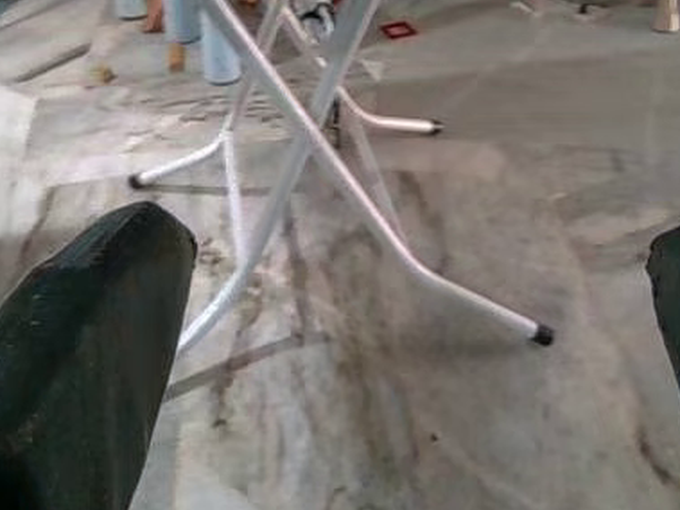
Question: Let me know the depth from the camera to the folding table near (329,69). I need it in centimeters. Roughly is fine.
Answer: Close to 83 cm.

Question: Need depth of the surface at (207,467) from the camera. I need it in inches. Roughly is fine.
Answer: Roughly 39 in.

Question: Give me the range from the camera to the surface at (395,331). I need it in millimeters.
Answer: Around 1122 mm.

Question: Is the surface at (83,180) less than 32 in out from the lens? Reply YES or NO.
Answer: NO

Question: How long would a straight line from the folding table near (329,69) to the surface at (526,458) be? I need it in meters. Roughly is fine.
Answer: About 0.56 m apart.

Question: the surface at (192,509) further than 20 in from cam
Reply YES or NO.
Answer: YES

